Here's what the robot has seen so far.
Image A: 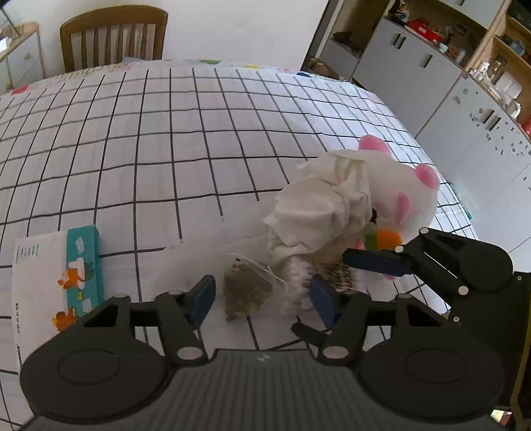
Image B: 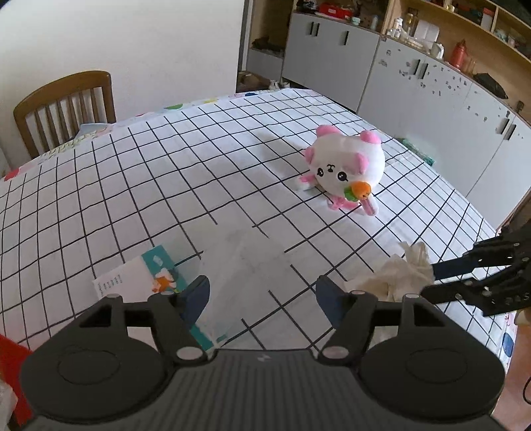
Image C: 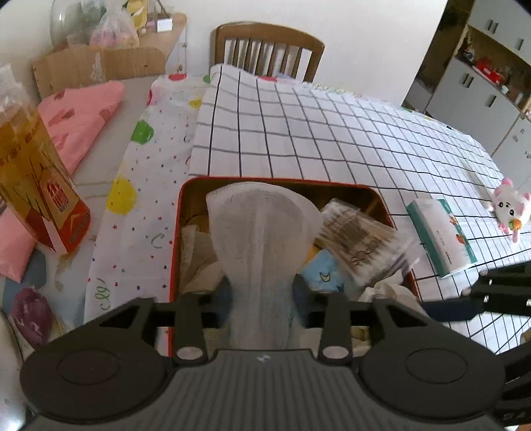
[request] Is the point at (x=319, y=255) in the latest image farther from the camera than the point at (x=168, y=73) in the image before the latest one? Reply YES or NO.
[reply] NO
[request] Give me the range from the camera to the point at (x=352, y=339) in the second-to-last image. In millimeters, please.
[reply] 66
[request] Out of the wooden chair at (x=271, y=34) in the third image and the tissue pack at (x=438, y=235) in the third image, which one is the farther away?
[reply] wooden chair
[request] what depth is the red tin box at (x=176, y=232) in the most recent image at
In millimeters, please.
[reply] 162
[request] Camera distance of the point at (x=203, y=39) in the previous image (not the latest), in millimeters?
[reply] 957
